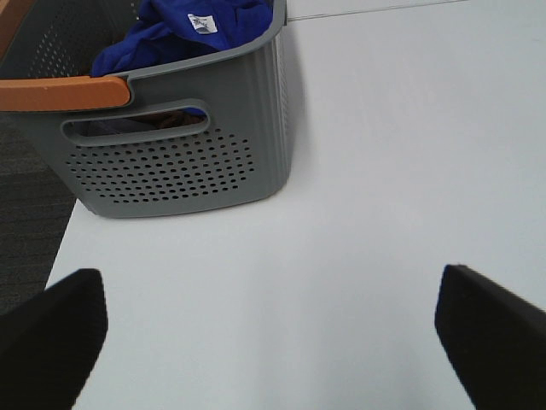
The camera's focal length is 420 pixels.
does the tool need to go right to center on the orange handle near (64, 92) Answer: no
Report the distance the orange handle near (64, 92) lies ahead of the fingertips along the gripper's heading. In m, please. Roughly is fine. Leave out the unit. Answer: 0.21
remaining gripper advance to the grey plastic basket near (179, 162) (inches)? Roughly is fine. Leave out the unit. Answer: 11
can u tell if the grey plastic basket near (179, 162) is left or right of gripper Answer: left
